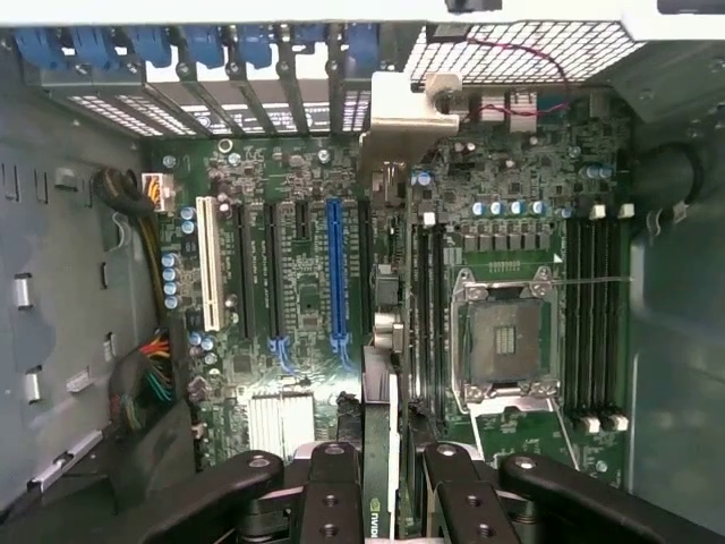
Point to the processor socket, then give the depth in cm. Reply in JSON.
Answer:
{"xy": [504, 339], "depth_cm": 31.2}

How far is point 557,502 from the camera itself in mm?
90

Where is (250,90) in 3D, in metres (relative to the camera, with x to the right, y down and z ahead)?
(-0.050, -0.084, 0.200)

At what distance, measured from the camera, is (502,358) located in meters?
0.312

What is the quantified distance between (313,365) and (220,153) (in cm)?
15.4

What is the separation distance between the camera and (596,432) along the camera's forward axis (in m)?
0.322

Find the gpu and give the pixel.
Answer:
[384, 339]

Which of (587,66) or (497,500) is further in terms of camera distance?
(587,66)

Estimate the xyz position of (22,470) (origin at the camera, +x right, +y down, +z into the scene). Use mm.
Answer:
(-131, 75, 170)

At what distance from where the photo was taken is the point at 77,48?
0.166 meters

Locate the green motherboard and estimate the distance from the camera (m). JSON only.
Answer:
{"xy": [295, 226], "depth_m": 0.296}

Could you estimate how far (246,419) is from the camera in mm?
307

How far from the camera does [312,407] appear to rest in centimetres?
30.6

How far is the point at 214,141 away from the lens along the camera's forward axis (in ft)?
0.947

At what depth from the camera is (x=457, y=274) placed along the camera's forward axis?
30.6 centimetres

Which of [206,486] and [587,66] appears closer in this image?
[206,486]

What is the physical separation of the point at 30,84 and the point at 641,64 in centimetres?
27.9

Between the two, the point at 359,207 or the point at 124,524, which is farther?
the point at 359,207

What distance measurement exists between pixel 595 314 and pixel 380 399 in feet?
0.776

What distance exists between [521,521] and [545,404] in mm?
236
